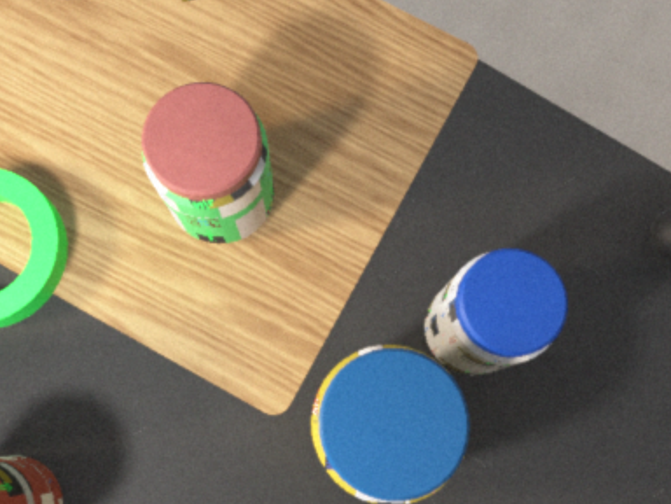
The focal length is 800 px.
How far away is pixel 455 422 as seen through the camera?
0.410 m

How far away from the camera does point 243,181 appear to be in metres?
0.469

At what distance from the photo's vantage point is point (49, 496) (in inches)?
19.74

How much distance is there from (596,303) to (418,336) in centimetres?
12.9

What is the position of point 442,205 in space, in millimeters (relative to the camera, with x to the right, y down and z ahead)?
(78, -33, 583)

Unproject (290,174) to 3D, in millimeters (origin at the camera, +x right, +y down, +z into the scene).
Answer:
(-33, -57, 585)

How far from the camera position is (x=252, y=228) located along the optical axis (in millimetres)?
557

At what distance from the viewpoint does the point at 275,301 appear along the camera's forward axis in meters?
0.564

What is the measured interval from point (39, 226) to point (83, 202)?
4.1 centimetres

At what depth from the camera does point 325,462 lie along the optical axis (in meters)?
0.421

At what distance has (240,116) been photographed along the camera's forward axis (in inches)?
18.49

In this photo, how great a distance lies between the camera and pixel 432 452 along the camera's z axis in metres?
0.406

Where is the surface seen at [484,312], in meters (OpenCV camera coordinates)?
(0.082, 0.033, 0.443)

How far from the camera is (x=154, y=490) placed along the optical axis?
533mm
